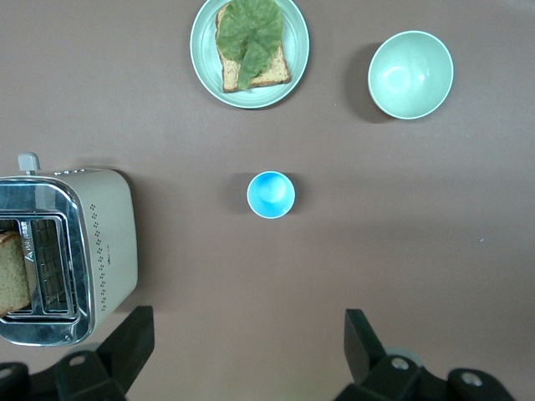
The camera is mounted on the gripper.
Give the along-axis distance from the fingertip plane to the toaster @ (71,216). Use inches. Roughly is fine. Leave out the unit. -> 11
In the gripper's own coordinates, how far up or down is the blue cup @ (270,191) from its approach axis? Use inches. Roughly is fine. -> up 2
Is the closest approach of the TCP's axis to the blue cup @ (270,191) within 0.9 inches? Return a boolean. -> False
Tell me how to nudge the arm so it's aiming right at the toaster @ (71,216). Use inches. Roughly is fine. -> left 10, then up 1
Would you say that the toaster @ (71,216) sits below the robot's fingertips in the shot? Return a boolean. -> False
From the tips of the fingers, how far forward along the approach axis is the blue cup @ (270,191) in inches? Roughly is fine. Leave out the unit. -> 17
